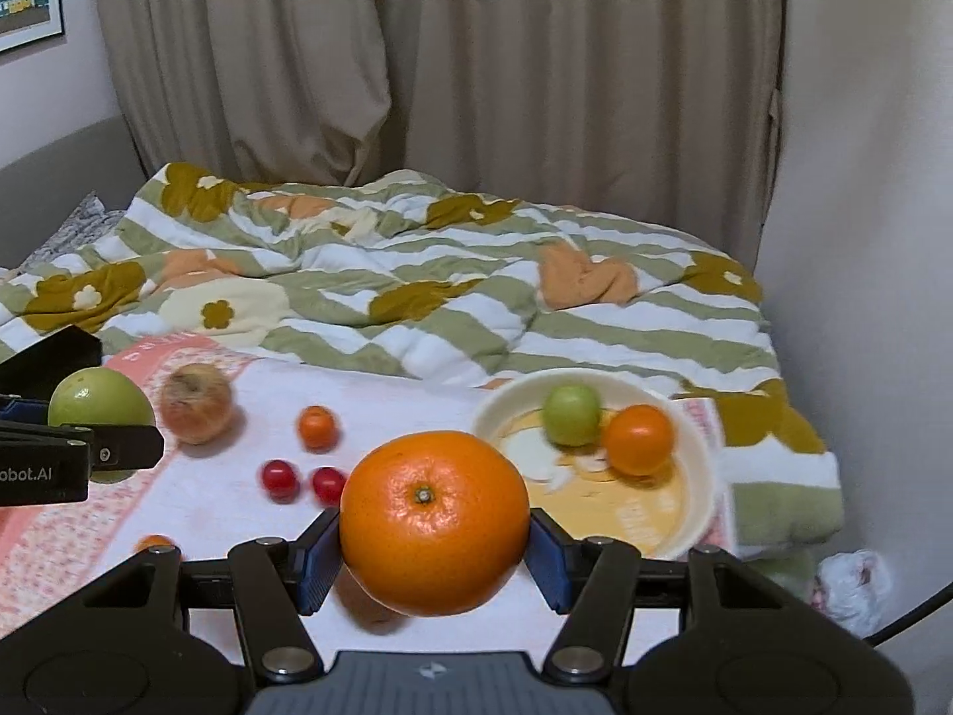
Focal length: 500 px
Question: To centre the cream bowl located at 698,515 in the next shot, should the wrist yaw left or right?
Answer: Right.

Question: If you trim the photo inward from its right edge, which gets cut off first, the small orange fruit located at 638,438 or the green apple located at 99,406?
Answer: The small orange fruit.

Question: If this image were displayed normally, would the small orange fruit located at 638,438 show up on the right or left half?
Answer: Right.

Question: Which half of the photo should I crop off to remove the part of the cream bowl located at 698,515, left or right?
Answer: Right.

